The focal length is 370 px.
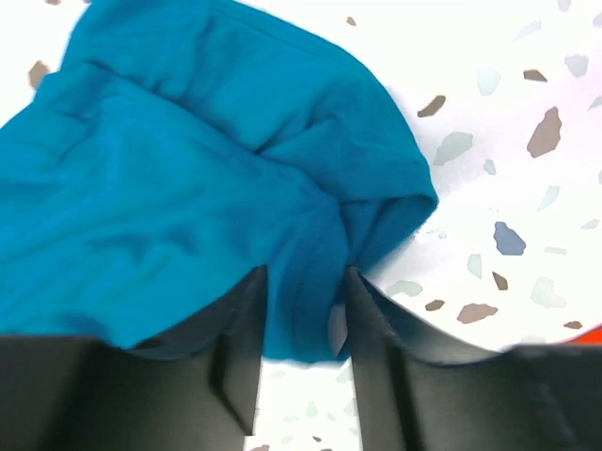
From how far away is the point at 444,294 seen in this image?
0.201 m

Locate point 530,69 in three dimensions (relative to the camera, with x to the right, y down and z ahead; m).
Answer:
(0.099, -0.072, 0.162)

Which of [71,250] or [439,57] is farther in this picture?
[71,250]

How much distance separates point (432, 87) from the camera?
0.170 metres

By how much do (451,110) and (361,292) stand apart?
108 mm

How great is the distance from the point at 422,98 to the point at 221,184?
0.105 metres

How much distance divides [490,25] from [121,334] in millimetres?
243

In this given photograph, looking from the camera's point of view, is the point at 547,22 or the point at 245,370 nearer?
the point at 245,370

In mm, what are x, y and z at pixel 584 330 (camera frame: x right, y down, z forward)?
(148, 53, 196)

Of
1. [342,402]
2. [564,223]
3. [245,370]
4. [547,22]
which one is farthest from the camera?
[342,402]

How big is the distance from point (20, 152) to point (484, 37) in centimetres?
23.3

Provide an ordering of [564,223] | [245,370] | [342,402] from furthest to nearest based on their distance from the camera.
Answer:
[342,402] > [564,223] > [245,370]

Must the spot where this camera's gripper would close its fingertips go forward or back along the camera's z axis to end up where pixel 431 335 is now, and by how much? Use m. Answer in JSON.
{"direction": "back", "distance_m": 0.070}

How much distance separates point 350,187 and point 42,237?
0.158 meters

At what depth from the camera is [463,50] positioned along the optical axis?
16.4 centimetres

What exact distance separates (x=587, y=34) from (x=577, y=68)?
1.3 centimetres

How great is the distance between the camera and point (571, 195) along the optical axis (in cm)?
17.6

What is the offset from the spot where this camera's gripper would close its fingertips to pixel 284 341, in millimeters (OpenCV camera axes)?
(-11, 37, 36)

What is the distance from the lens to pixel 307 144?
180 millimetres

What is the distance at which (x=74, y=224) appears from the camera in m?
0.186

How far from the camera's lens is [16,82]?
0.642 feet

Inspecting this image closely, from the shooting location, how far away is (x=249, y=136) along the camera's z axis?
0.596 ft

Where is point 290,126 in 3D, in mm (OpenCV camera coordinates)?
(-9, -51, 180)

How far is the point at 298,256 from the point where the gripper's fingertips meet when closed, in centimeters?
2.8

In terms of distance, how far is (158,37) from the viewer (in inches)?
6.88

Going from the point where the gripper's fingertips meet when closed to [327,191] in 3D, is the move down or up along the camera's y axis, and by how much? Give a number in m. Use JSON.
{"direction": "up", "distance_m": 0.038}
